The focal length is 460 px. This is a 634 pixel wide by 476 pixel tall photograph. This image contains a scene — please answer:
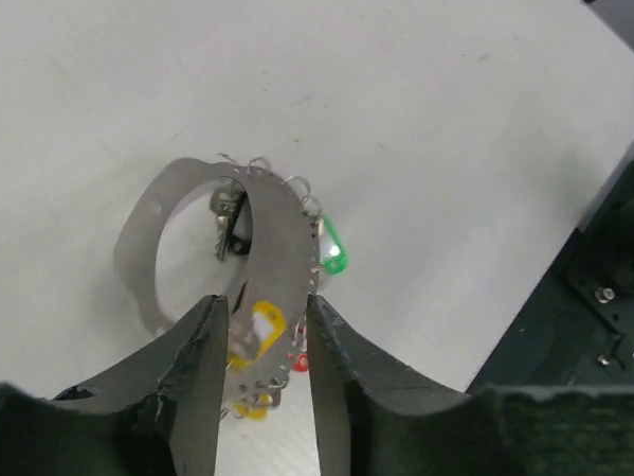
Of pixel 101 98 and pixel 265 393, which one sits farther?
pixel 101 98

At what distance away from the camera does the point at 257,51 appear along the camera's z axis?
37.3 cm

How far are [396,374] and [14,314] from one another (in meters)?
0.246

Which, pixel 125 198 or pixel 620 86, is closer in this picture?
pixel 125 198

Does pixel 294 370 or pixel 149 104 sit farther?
pixel 149 104

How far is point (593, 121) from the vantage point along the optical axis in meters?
0.486

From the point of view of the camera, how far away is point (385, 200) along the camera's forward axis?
14.28 inches

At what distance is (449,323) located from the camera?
0.342 meters

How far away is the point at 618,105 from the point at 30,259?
565 mm

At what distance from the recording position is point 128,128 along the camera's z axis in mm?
308

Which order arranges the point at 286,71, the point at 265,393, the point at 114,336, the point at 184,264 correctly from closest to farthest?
the point at 265,393
the point at 114,336
the point at 184,264
the point at 286,71

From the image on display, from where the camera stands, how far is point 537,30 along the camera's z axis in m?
0.512

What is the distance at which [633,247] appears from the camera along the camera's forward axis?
41.2 centimetres

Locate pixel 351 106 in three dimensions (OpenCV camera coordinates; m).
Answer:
(0.028, -0.108, 0.385)

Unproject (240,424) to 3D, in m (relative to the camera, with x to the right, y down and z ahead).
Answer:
(-0.045, 0.110, 0.266)

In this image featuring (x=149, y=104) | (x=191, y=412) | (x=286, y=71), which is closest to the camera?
(x=191, y=412)

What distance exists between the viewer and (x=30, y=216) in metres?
0.265

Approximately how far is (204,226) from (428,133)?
0.213 meters

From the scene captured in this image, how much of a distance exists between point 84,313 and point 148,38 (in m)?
0.214

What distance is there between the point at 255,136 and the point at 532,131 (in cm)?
26.9

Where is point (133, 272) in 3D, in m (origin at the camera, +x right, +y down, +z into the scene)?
(-0.113, 0.022, 0.273)

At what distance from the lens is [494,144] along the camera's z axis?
16.80 inches

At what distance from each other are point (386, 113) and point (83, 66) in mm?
240
